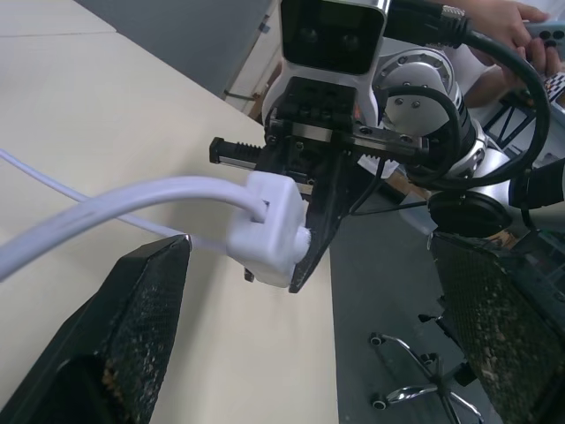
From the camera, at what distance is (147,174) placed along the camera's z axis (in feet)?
0.978

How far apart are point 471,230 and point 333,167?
19.7cm

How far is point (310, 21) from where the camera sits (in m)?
0.136

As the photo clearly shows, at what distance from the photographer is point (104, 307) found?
6.1cm

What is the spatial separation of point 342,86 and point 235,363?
17.1cm

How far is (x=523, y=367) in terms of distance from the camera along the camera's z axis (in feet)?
0.203

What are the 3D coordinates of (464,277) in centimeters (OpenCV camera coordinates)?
(4.4, 1.5, 8.3)

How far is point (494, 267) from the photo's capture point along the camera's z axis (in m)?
0.072

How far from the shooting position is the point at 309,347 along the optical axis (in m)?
0.260

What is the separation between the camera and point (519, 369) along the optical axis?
6.3cm

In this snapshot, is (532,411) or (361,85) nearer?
(532,411)

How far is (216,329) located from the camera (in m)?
0.224

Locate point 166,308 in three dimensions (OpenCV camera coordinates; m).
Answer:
(-0.027, 0.022, 0.080)

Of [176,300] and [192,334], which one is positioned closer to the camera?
[176,300]

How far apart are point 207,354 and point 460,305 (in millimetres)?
163

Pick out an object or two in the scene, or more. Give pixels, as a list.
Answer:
- cord (105, 212)

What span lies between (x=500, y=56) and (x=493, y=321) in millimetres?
109

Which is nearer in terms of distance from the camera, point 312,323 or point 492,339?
point 492,339
